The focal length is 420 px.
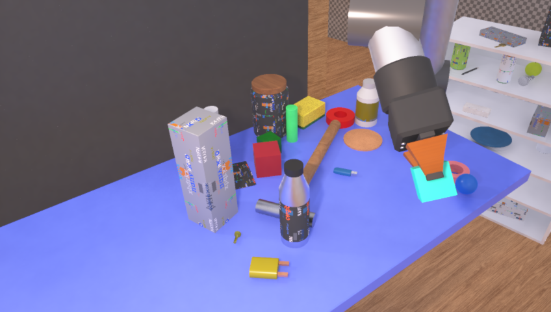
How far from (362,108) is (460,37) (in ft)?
3.223

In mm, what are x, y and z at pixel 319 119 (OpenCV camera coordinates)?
(109, -91, 1055)

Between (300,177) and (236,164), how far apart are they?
0.965 feet

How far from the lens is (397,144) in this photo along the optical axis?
52.0 cm

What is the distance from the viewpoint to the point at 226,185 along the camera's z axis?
738 millimetres

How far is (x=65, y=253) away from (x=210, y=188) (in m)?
0.281

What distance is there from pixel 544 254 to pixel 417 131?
173.3 centimetres

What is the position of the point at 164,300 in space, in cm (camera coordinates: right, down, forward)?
(-16.9, 22.0, 64.7)

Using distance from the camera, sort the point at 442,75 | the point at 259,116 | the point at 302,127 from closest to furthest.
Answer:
the point at 442,75, the point at 259,116, the point at 302,127

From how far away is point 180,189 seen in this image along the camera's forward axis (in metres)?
0.859

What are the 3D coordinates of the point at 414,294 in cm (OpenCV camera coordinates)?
(54.6, 54.4, 166.4)

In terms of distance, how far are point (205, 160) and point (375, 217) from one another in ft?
1.076

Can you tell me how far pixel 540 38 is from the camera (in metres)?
1.608

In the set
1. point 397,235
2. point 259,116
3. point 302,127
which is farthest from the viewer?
point 302,127

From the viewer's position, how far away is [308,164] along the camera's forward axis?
86.9cm

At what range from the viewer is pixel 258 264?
674 millimetres

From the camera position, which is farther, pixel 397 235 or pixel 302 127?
pixel 302 127

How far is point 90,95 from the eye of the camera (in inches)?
40.04

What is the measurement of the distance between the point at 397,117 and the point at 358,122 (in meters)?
0.577

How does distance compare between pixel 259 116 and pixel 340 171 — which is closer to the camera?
pixel 340 171

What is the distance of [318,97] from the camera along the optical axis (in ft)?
9.628

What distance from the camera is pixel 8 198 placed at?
101.7 cm
